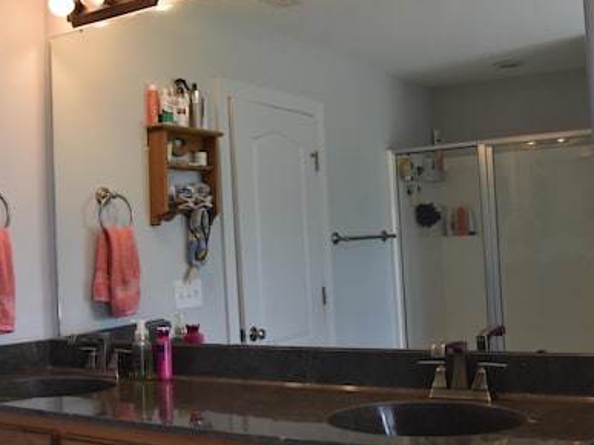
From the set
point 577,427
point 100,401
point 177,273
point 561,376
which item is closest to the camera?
point 577,427

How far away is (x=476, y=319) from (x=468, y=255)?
0.17 metres

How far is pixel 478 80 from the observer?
2001mm

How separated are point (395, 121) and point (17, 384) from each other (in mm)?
1514

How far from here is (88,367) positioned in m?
2.70

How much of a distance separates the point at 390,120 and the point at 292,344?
73cm

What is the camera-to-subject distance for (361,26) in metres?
2.24

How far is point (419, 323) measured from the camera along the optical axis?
2.08 meters

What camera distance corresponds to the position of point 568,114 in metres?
1.85

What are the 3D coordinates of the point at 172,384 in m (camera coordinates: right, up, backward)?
(-0.38, -0.50, -2.42)

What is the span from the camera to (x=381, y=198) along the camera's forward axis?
7.18 ft

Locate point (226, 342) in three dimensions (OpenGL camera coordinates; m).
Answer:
(-0.22, -0.39, -2.48)

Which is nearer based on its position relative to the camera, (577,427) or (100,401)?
(577,427)

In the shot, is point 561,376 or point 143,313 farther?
point 143,313

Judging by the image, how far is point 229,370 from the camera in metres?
2.44

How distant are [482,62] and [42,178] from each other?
1.69 meters

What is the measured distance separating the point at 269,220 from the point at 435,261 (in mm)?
603

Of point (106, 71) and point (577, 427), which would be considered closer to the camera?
point (577, 427)

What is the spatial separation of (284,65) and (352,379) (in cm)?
98

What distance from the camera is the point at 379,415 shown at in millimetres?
1889

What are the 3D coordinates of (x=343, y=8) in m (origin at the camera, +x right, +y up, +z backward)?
(0.14, 0.63, -2.25)

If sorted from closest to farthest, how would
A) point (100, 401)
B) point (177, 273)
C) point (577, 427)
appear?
point (577, 427) < point (100, 401) < point (177, 273)

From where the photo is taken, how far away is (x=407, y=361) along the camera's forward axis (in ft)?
6.79
